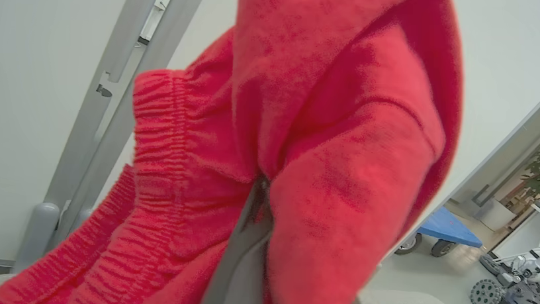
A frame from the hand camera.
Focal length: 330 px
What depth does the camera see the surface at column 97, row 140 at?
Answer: 54.2 centimetres
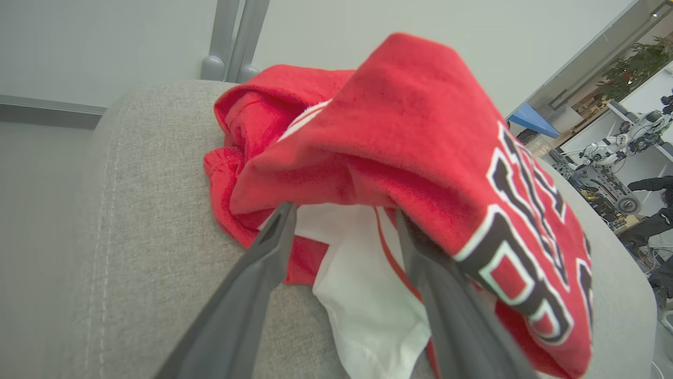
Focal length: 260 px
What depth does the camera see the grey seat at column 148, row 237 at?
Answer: 15.2 centimetres
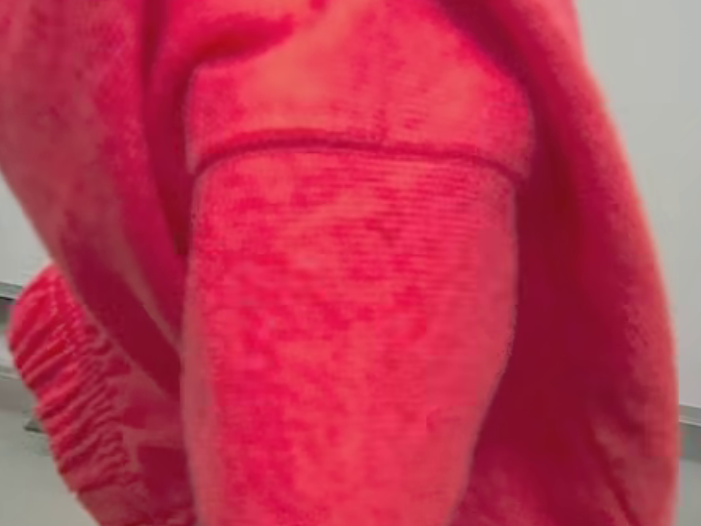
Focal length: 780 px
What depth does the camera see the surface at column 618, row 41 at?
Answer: 60.4 centimetres
